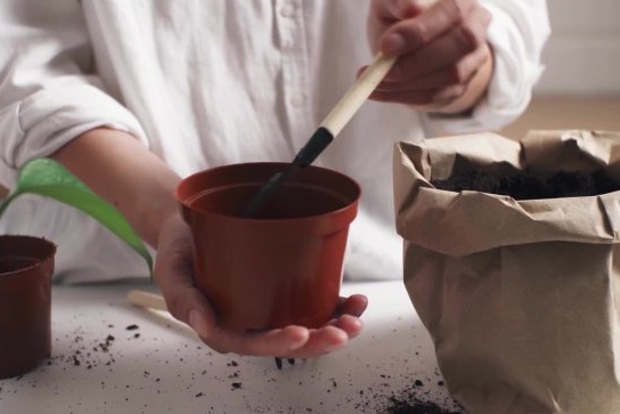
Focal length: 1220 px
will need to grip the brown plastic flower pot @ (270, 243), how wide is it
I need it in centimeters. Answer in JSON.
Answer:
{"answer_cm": 11.8}
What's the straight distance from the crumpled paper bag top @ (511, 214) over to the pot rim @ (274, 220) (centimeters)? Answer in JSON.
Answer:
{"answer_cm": 15.0}
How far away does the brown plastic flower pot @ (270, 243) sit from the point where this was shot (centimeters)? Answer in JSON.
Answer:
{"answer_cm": 74.8}
